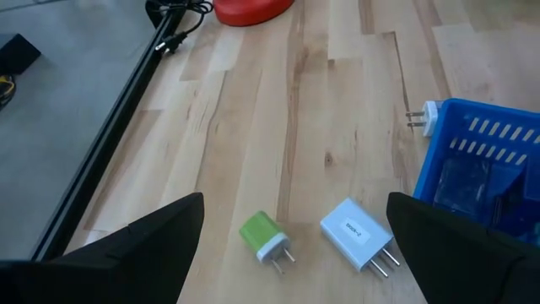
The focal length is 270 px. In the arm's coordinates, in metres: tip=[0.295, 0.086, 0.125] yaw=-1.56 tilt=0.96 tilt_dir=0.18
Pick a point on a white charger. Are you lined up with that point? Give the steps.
White charger: pixel (357, 241)
Where the gripper would land if lowered straight down: (326, 270)
Error right in the picture ≈ 0.027 m
Error up in the picture ≈ 0.017 m
Picture right, in the arm's axes = (cos(yaw), sin(yaw)) = (cos(-1.56), sin(-1.56)) = (0.011, -1.000)
Picture up, in the arm's axes = (-sin(yaw), cos(yaw)) = (1.000, 0.011)
Move = error right · picture right + error up · picture up = 0.027 · (0.011, -1.000) + 0.017 · (1.000, 0.011) = (0.017, -0.027) m
Goal = tip + move = (0.295, 0.086) + (0.017, -0.027) = (0.312, 0.059) m
Distance to move = √(0.017² + (-0.027)²) = 0.032 m
Lined up (within 0.02 m)? 0.032 ≥ 0.02, so no
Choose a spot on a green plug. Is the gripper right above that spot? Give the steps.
Green plug: pixel (266, 238)
Where the gripper would land if lowered straight down: (326, 270)
Error right in the picture ≈ -0.044 m
Error up in the picture ≈ 0.022 m
Picture right, in the arm's axes = (cos(yaw), sin(yaw)) = (cos(-1.56), sin(-1.56)) = (0.011, -1.000)
Picture up, in the arm's axes = (-sin(yaw), cos(yaw)) = (1.000, 0.011)
Move = error right · picture right + error up · picture up = -0.044 · (0.011, -1.000) + 0.022 · (1.000, 0.011) = (0.022, 0.044) m
Goal = tip + move = (0.295, 0.086) + (0.022, 0.044) = (0.317, 0.130) m
Distance to move = √(0.022² + 0.044²) = 0.049 m
Lined up (within 0.02 m)? 0.049 ≥ 0.02, so no
